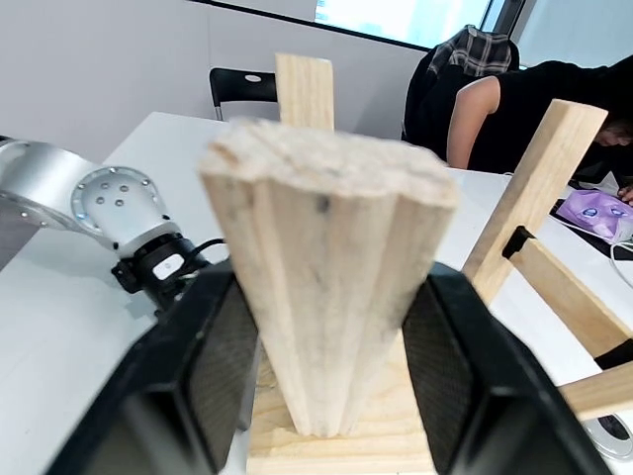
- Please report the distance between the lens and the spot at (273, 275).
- about 2.6 inches
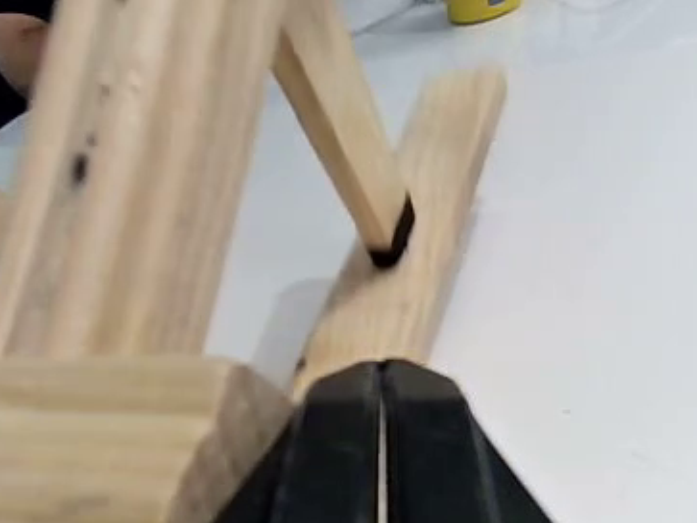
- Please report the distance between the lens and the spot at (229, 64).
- about 5.4 inches
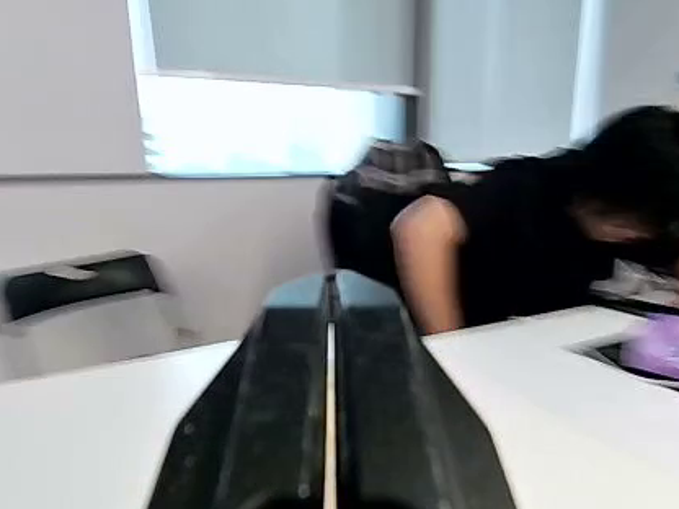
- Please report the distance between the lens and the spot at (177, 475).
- about 2.2 inches
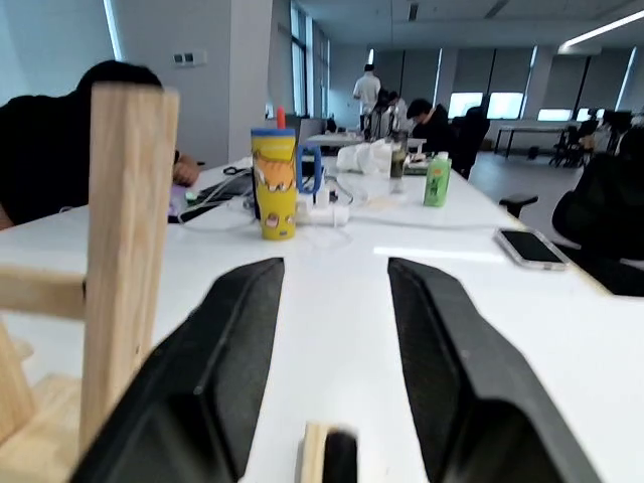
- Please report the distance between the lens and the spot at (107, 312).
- about 6.3 inches
